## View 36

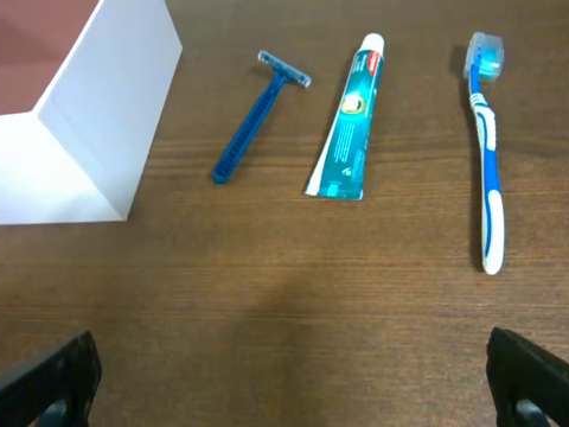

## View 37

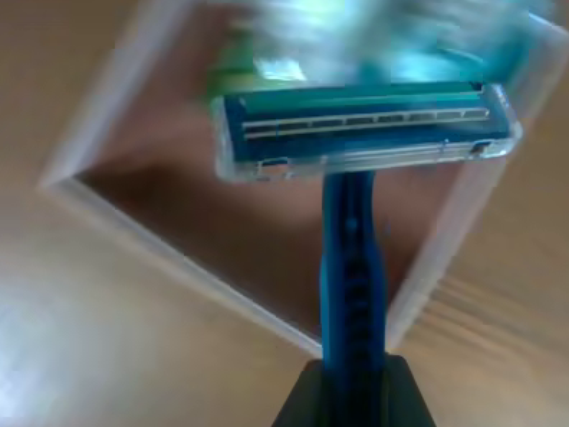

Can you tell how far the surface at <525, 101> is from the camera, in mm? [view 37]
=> 298
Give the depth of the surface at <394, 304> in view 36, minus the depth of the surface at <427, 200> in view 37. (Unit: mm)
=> -106
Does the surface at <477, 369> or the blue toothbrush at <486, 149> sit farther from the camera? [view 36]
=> blue toothbrush at <486, 149>
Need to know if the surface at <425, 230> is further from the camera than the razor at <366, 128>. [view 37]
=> yes
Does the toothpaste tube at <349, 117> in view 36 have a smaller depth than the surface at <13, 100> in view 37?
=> yes
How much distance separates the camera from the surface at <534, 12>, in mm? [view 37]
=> 304
